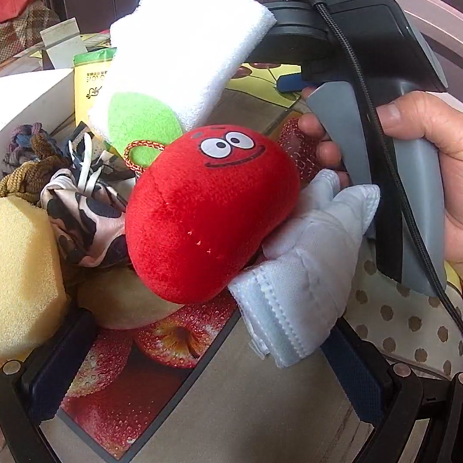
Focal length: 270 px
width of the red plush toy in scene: 4.2 cm
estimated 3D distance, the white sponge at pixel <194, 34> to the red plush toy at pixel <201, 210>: 7.4 cm
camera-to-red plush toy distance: 7.1 cm
